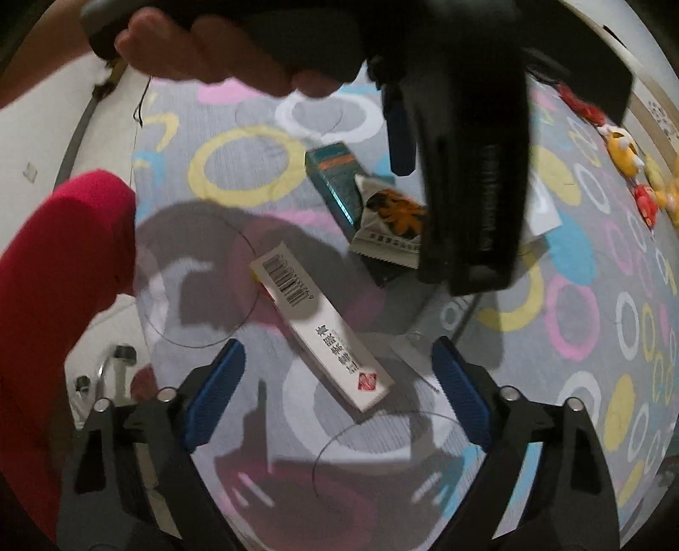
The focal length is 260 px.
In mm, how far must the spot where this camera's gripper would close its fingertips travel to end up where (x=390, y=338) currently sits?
47

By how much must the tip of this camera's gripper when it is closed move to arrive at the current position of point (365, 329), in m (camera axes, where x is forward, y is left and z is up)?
(0.035, -0.015, 0.000)

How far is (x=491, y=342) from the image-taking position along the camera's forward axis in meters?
0.170

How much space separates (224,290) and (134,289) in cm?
9.4

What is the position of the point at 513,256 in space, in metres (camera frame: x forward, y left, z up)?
(0.063, -0.050, 0.005)

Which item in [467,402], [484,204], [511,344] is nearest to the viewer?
[484,204]

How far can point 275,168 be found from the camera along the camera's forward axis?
0.201m

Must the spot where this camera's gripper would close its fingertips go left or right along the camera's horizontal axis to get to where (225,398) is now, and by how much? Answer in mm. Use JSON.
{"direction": "left", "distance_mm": 49}

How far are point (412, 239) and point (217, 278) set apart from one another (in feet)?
0.435

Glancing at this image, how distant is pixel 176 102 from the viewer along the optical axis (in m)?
0.237

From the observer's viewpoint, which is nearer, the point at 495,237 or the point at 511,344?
the point at 495,237

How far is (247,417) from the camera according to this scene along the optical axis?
0.456 ft

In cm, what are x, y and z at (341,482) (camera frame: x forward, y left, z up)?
(12.7, -0.1, -13.4)

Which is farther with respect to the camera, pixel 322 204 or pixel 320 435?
pixel 322 204

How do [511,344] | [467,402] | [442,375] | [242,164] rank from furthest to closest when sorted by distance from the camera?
[242,164] → [511,344] → [442,375] → [467,402]

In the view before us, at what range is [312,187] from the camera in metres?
0.198

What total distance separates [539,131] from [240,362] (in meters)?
0.502

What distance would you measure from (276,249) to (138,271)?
0.135 meters

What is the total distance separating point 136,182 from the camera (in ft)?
0.642

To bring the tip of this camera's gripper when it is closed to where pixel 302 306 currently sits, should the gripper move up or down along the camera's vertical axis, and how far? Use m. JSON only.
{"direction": "up", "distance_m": 0.020}

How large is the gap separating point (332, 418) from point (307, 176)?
179 mm

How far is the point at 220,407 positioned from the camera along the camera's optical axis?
87 mm

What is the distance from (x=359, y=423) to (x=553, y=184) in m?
0.355

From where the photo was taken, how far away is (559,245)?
209mm

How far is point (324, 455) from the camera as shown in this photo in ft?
0.437

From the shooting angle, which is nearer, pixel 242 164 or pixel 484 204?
pixel 484 204

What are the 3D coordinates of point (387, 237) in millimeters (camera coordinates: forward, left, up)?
(157, -29, 21)
